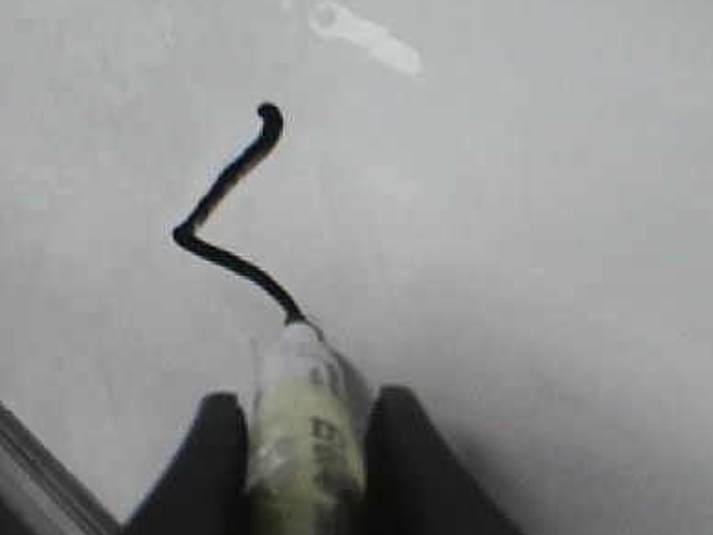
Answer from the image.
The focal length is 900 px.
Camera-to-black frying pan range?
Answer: There isn't a black frying pan in this view.
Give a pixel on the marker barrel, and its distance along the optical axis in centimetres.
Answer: (305, 425), 10.0 cm
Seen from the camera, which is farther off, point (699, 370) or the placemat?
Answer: The camera can't see the placemat from here.
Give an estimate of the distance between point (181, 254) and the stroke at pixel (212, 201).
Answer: 1.6 cm
